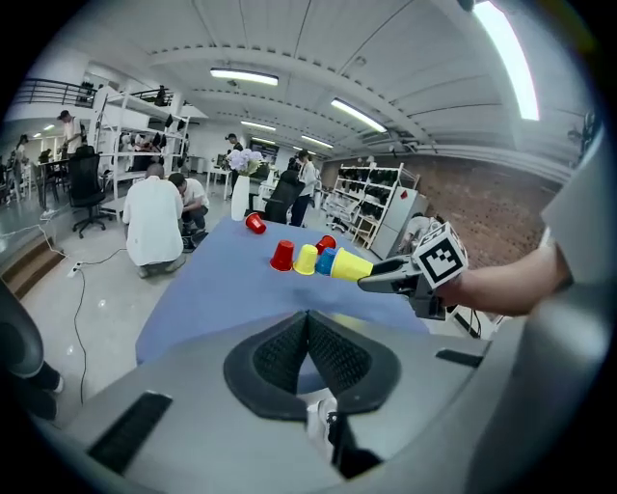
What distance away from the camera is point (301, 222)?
2.928 meters

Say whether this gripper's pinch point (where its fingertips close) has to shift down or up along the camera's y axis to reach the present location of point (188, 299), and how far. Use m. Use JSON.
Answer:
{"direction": "down", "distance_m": 0.066}

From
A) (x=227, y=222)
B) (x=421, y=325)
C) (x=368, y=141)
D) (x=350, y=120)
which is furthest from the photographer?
(x=368, y=141)

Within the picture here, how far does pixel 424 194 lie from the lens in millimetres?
2482

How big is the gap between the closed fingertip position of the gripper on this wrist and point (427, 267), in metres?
0.189

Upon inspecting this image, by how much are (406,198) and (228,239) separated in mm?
3038

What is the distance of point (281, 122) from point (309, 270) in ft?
19.607

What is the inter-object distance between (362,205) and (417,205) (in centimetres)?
141.6

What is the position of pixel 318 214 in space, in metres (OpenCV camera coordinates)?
(0.453, -0.949, 5.066)

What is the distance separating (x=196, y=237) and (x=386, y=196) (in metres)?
3.493

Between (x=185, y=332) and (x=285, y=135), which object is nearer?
(x=185, y=332)

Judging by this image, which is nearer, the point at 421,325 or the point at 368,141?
the point at 421,325

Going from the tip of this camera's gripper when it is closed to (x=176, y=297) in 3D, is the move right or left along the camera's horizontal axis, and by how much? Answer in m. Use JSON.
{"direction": "left", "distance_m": 0.272}

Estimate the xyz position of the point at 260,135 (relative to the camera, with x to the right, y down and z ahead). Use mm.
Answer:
(-1853, -4371, 5071)

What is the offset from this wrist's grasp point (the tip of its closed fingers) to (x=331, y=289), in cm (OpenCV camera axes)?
(6.7, 9.0, 30.4)

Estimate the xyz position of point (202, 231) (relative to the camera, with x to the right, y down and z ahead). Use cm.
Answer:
(-132.5, -13.3, 164.3)

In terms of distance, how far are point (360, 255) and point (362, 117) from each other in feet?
9.379

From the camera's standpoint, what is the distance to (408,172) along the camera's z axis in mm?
2520

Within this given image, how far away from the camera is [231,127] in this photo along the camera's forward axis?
4.494m

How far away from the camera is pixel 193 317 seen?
21.0cm

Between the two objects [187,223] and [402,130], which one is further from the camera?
[402,130]

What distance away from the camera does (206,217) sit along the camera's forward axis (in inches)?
93.12

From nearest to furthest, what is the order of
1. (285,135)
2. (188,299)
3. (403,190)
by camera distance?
(188,299)
(403,190)
(285,135)

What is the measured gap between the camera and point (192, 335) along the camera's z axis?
0.599 feet

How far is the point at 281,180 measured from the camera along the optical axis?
190.2cm

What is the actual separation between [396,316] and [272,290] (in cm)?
37.1

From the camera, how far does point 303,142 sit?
5240mm
